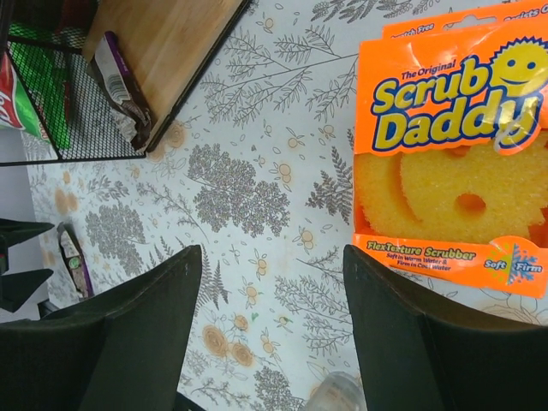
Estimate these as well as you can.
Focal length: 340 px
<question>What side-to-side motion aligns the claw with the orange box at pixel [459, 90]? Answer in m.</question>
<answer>0.09 metres right</answer>
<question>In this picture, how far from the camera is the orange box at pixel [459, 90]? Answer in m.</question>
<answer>0.17 metres</answer>
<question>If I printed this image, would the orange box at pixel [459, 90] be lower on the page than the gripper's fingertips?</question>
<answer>no</answer>
